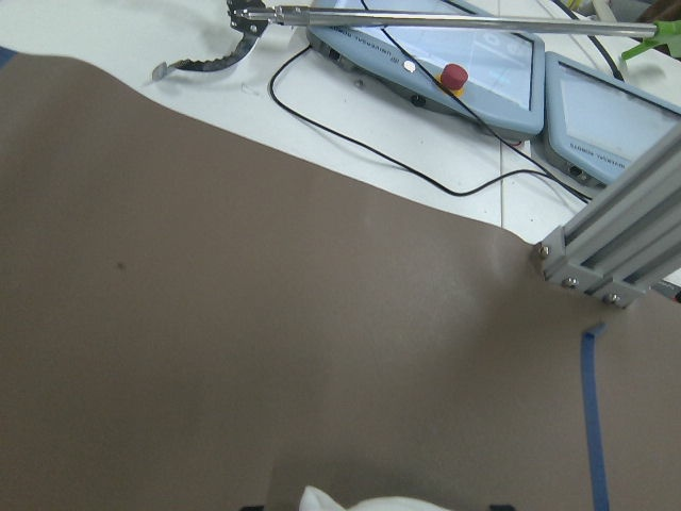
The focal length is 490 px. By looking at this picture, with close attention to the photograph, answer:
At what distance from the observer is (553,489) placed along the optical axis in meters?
0.260

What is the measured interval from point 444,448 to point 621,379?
5.60 inches

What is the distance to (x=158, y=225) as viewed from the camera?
0.890ft

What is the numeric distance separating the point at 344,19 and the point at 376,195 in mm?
315

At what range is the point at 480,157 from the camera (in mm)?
574

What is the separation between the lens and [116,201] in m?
0.271

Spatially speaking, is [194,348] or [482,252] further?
[482,252]

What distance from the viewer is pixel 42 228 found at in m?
0.250

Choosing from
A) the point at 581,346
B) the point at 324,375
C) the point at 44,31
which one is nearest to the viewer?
the point at 324,375

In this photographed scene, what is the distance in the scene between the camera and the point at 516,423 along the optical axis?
0.901 ft

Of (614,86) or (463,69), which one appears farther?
(614,86)

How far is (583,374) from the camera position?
308 mm

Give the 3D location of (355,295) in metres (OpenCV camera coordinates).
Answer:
(0.009, 0.021, 0.287)

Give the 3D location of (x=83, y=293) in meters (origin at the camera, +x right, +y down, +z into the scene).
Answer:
(-0.124, 0.017, 0.239)

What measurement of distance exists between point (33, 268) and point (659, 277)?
36.1cm

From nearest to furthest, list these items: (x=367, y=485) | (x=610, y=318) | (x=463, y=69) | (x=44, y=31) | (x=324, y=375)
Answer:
(x=367, y=485) → (x=324, y=375) → (x=610, y=318) → (x=44, y=31) → (x=463, y=69)

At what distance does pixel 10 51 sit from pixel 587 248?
380mm

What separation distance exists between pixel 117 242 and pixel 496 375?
0.729ft

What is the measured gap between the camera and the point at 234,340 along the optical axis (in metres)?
0.250

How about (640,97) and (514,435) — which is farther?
(640,97)

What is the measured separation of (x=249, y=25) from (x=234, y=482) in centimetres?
45.9

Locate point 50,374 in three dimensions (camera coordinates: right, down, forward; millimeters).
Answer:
(-127, 50, 215)

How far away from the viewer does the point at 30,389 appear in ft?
0.688
